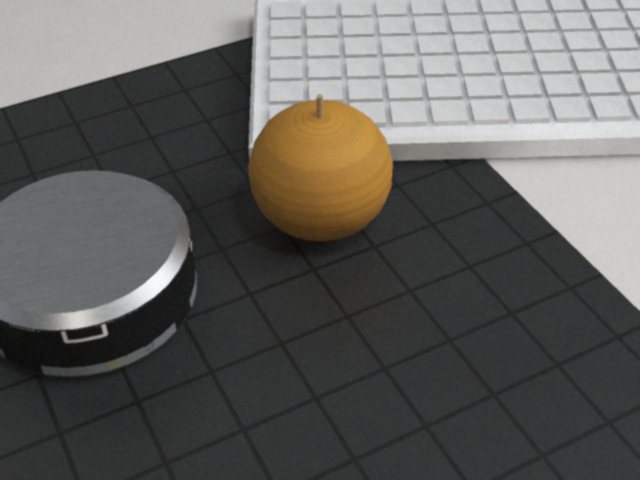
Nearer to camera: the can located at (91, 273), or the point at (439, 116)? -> can located at (91, 273)
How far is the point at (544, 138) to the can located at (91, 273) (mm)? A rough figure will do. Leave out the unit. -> 214
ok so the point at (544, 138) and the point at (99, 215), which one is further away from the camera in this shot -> point at (544, 138)
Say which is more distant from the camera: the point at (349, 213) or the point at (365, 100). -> point at (365, 100)
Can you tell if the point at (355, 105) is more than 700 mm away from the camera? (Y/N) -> N
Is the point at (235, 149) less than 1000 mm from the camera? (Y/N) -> Y
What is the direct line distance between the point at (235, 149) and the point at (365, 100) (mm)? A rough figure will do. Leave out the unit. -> 66
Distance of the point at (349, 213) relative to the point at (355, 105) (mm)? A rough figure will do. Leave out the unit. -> 88
